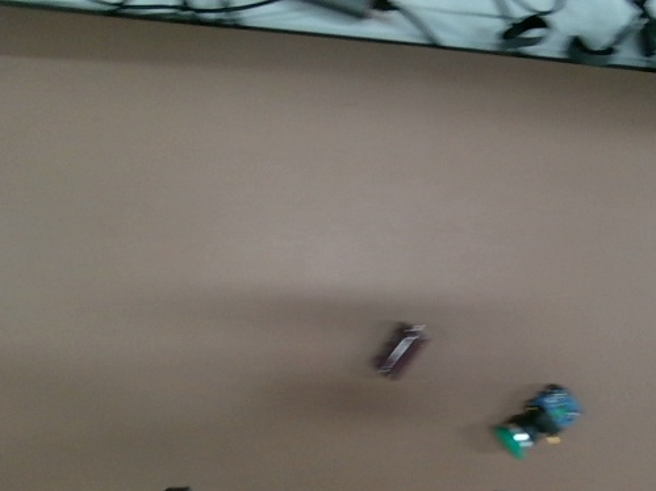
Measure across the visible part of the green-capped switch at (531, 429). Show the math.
Actual size: about 8.5 cm
Endpoints: (507, 449), (574, 396)
Size in the image = sqrt((574 - 507)^2 + (449 - 396)^2) = 85 px
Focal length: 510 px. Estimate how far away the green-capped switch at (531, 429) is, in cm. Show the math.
Distance from the camera = focal length * actual size / size in the image = 510 * 8.5 / 85 = 51.0 cm
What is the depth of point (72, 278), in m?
0.475
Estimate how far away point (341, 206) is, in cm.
48.2
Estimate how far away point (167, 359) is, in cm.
48.7
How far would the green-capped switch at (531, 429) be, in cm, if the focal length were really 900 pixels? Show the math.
Distance from the camera = focal length * actual size / size in the image = 900 * 8.5 / 85 = 90.0 cm
